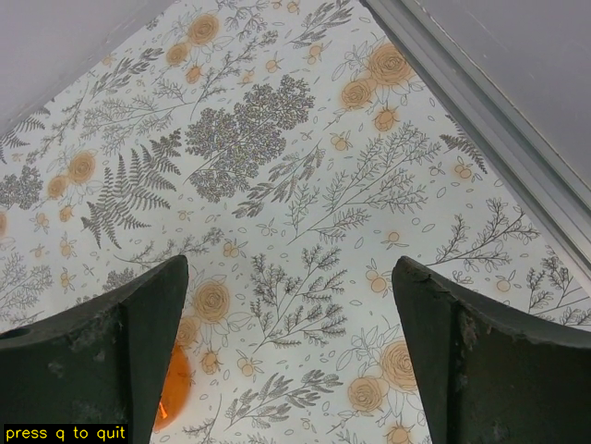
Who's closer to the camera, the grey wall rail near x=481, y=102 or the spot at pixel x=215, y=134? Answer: The grey wall rail near x=481, y=102
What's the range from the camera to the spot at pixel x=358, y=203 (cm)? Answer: 32.1 cm
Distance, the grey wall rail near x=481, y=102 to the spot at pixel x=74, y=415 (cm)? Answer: 34.3 cm
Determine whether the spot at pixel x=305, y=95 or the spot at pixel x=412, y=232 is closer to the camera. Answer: The spot at pixel x=412, y=232
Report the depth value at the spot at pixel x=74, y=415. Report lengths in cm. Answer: 7.3 cm
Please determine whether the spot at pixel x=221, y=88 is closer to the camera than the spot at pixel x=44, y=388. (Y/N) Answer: N
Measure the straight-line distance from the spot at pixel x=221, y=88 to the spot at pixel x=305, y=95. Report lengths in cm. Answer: 9.8 cm
